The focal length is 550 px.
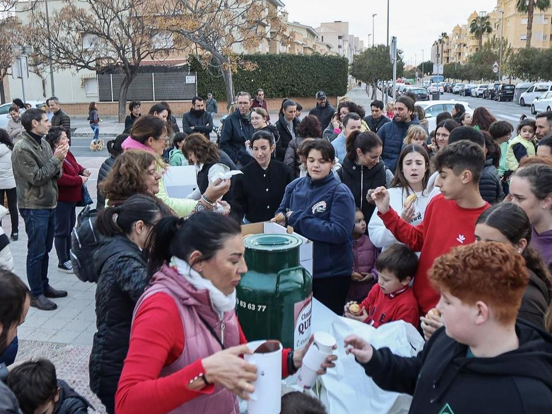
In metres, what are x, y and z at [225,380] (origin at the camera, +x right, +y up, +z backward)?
(-0.16, -0.55, -1.78)

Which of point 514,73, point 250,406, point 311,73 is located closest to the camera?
point 250,406

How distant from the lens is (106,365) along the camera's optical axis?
265 centimetres

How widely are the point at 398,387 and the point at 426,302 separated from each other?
1163 mm

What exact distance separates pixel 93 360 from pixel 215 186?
6.23 feet

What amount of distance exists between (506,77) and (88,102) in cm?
5254

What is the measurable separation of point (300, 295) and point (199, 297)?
0.85m

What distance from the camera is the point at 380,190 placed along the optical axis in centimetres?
365

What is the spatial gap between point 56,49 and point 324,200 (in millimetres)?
26705

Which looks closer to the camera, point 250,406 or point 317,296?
point 250,406

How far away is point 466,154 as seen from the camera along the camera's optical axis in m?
3.33

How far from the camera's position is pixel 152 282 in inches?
88.6

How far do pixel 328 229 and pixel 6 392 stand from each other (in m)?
2.54

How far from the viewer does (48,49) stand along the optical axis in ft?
90.6

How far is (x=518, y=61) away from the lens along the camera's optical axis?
169ft

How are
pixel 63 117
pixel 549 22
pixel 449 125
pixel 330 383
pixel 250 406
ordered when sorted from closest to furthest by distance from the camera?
pixel 250 406
pixel 330 383
pixel 449 125
pixel 63 117
pixel 549 22

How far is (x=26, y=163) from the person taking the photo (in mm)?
5842

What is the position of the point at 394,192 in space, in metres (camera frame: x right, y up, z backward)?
(1.04, 0.13, -4.85)

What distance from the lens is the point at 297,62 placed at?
36.8m

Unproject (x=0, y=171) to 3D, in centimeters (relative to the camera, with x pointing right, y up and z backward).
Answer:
(-374, 48, -749)

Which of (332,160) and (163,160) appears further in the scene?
(163,160)

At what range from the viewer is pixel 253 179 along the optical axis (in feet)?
18.1

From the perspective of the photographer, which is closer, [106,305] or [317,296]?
[106,305]
